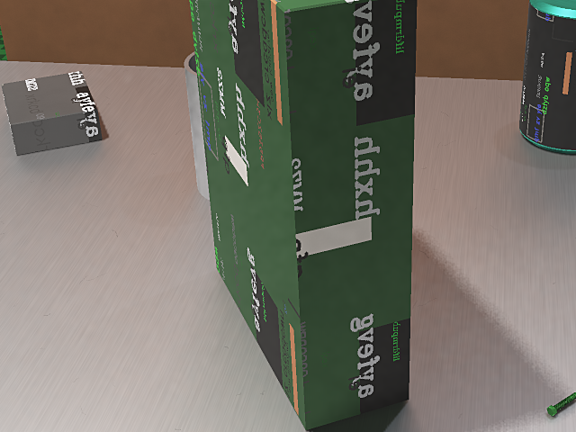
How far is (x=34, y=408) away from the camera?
525 millimetres

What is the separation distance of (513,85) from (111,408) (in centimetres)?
47.6

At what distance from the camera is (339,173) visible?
0.431m

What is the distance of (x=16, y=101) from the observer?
2.607 feet

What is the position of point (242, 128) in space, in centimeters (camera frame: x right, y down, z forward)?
(-2.2, -4.3, 48.7)

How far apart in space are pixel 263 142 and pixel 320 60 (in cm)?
6.7

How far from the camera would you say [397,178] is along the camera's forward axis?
0.443 meters

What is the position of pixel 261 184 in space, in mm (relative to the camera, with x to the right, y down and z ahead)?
(-13, -15, 477)

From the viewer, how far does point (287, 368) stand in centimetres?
50.7

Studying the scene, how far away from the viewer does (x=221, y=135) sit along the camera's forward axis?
0.533 m

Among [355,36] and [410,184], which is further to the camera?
[410,184]

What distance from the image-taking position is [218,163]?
556 millimetres

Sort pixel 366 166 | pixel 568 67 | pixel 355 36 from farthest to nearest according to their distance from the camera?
pixel 568 67, pixel 366 166, pixel 355 36

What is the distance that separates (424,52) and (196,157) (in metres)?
0.407

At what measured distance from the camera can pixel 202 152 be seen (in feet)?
2.243

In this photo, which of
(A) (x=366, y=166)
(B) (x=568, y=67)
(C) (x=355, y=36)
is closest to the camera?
(C) (x=355, y=36)

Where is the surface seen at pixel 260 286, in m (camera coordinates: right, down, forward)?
(-0.014, 0.037, 0.524)

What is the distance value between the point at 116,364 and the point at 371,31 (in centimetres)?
25.0

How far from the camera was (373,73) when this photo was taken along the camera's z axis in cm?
41.3

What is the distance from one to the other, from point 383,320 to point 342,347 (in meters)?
0.024

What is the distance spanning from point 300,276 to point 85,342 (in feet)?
0.574

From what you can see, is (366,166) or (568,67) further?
(568,67)

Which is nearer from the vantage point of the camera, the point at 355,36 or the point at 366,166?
the point at 355,36
